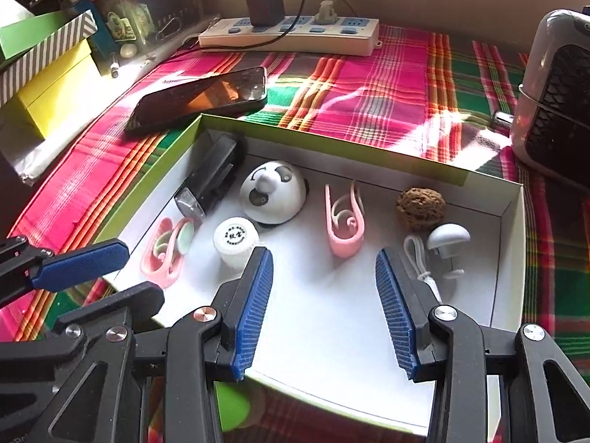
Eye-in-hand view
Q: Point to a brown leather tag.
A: I can't see the brown leather tag here.
Q: Locate a white dome gadget and estimate the distance from the camera (mm).
A: [273, 192], 189 mm
Q: Locate a pink clip and estimate the distance from the camera (mm).
A: [344, 219], 182 mm
